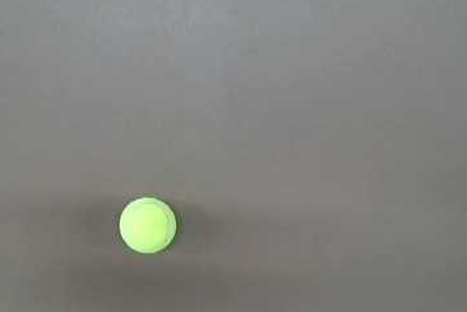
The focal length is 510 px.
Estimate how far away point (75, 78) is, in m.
0.596
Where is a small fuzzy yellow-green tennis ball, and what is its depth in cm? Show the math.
Pixel: (146, 219)
Edges: (119, 225), (175, 225)
Apparent span = 175 − 119 = 56 px
Physical span ≈ 6.4 cm
Depth = focal length × physical span ÷ apparent span = 510 × 6.4 ÷ 56 = 58.3 cm
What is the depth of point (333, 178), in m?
0.614
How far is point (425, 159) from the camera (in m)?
0.609
